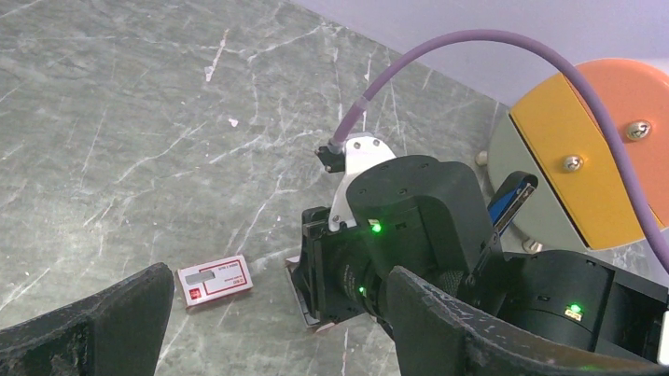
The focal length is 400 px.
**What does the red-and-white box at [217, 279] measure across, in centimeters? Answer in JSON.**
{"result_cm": 3.6}

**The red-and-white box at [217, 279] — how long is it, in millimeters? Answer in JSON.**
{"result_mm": 68}

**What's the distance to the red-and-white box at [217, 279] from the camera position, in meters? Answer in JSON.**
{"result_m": 0.399}

